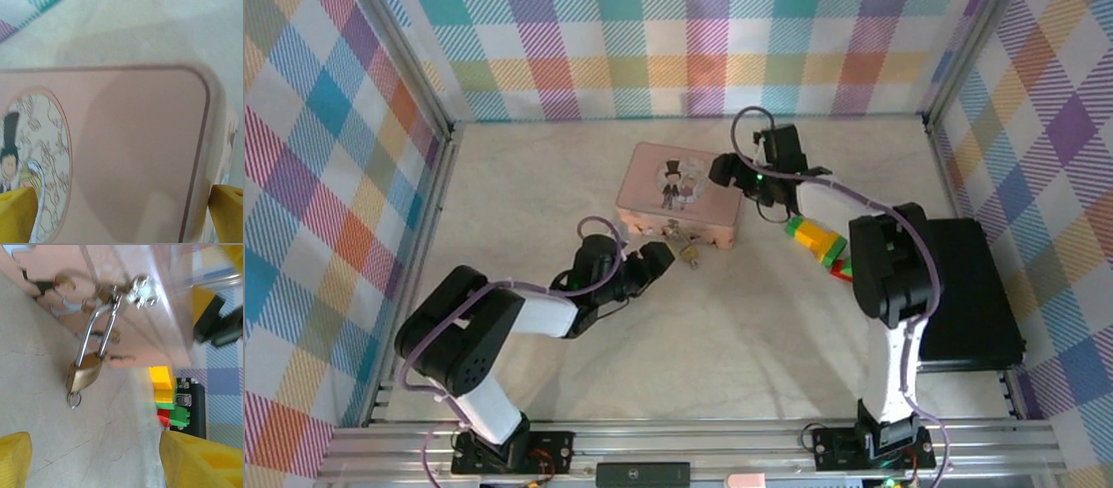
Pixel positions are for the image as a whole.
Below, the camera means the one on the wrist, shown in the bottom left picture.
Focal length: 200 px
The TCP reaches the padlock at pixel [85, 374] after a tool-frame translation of 0.6 cm left, 0.5 cm up and 5.9 cm forward.
